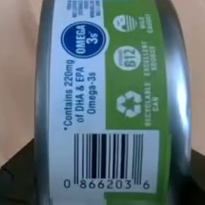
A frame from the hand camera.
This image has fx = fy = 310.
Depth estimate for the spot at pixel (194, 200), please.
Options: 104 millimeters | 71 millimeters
71 millimeters
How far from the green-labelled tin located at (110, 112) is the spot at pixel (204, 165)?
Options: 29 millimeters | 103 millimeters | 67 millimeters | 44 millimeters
29 millimeters
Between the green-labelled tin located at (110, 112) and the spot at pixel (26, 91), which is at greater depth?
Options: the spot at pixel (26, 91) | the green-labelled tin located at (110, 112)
the spot at pixel (26, 91)
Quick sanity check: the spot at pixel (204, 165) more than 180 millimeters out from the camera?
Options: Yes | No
No
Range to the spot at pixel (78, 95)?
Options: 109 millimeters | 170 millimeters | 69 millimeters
69 millimeters
